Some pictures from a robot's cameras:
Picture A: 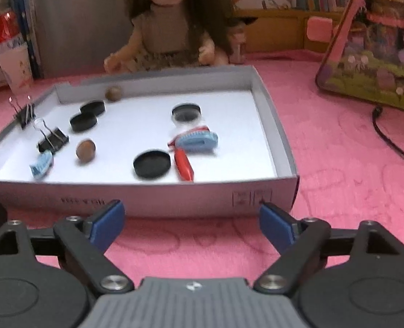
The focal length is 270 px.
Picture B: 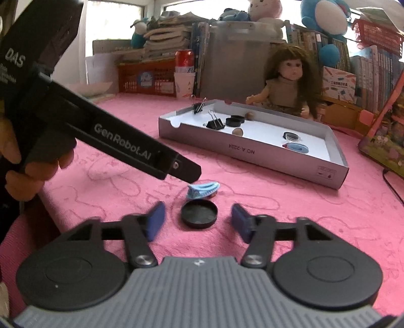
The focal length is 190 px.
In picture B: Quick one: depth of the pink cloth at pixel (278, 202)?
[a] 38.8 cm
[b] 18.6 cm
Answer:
[b]
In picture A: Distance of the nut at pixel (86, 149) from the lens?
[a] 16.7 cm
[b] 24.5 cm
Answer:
[b]
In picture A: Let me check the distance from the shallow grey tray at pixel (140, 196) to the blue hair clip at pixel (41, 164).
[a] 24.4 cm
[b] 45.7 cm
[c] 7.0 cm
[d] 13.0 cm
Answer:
[d]
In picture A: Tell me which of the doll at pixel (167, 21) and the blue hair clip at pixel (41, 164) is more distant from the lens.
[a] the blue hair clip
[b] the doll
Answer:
[b]
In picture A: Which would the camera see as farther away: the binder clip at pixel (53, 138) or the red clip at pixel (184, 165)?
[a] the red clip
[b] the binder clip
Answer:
[b]
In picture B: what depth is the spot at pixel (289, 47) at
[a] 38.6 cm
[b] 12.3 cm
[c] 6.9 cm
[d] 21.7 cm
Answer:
[a]
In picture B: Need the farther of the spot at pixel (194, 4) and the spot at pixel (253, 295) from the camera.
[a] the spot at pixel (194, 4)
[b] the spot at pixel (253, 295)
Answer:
[a]
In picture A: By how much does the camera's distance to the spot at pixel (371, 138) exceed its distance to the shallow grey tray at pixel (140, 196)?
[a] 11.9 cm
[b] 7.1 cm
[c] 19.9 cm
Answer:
[b]
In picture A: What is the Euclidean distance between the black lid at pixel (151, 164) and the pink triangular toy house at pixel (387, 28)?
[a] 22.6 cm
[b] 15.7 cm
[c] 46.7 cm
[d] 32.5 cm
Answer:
[d]
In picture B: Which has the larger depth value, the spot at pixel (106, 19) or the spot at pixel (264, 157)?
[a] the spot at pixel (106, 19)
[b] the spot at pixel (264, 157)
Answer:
[a]
